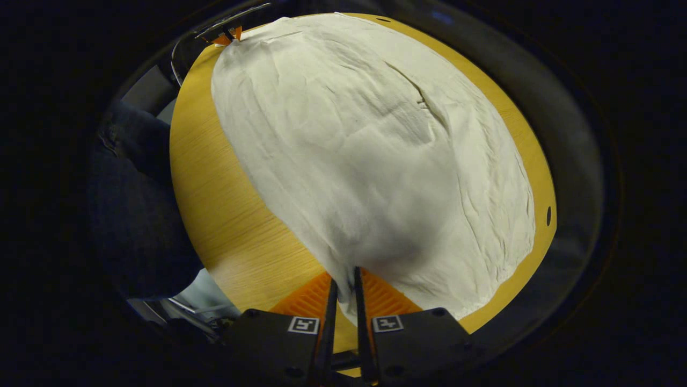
1. Range to point (x=240, y=173)? Roughly is fine.
Approximately 13 cm.
2. Between point (x=450, y=228) and point (x=253, y=182), what's the distance? Roughly is fine.
Estimated: 18 cm.
3. Work out how far point (x=262, y=267) is from the camera's viewpoint. Roughly is fine.
Approximately 13 cm.
4. I want to know how far point (x=231, y=176) is from the camera. Roughly is fine.
I'd say 13 cm.
5. Would you say point (x=401, y=101) sits under 22 cm away from the camera? Write 1 for yes and 0 for no.
1
6. Need depth of point (x=481, y=128) from the camera. Roughly is fine.
Looks like 14 cm.
7. What depth would a depth sensor at the camera report for point (x=450, y=228)? Roughly is fine.
The camera is 13 cm from point (x=450, y=228).
8. What's the depth to point (x=253, y=182)? Roughly is fine.
I'd say 13 cm.
